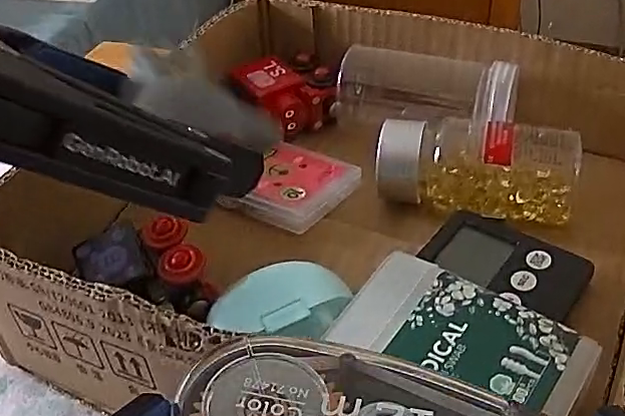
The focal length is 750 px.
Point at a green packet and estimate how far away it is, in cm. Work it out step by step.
Pixel: (416, 312)
Edges: (357, 293), (593, 373)
Apparent span = sqrt((593 - 357)^2 + (373 - 293)^2) = 249 px
Real span: about 8.4 cm
Distance from the camera = focal length * real span / apparent span = 750 * 8.4 / 249 = 25.3 cm
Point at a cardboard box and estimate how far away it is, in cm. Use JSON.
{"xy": [109, 348], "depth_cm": 24.7}
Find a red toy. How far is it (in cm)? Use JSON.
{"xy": [294, 94], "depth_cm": 40.0}
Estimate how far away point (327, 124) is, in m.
0.420
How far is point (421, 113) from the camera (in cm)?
37.8
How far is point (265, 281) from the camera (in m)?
0.292
